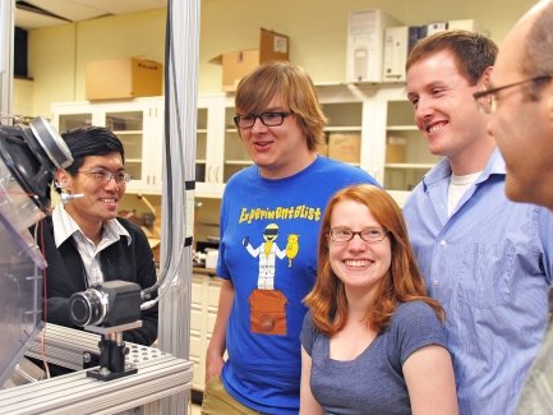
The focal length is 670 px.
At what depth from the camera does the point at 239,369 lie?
5.43 feet

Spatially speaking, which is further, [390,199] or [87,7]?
[87,7]

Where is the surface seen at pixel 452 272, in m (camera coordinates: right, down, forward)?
(0.35, 0.13, 1.40)

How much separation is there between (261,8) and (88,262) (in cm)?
338

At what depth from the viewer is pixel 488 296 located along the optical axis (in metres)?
1.33

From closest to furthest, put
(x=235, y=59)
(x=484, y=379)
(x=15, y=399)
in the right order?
(x=15, y=399)
(x=484, y=379)
(x=235, y=59)

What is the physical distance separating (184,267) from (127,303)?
21cm

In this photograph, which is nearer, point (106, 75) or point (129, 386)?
point (129, 386)

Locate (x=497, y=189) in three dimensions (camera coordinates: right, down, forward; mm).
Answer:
(430, -35, 1393)

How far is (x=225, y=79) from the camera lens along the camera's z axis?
4.39 m

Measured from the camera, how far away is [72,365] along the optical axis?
125 cm

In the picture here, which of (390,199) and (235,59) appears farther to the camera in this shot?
(235,59)

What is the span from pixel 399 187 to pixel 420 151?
0.88 ft

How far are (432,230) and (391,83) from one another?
2581 millimetres

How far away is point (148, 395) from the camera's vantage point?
112 cm

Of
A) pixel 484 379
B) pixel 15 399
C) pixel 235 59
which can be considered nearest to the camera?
pixel 15 399

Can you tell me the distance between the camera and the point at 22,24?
5704mm

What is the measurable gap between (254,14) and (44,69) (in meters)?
2.18

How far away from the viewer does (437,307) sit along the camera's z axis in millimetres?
1385

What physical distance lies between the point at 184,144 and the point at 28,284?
0.39 m

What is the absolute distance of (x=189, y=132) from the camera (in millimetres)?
1253

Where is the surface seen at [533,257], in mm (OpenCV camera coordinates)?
(461, 91, 1294)

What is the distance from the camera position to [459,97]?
1405 millimetres
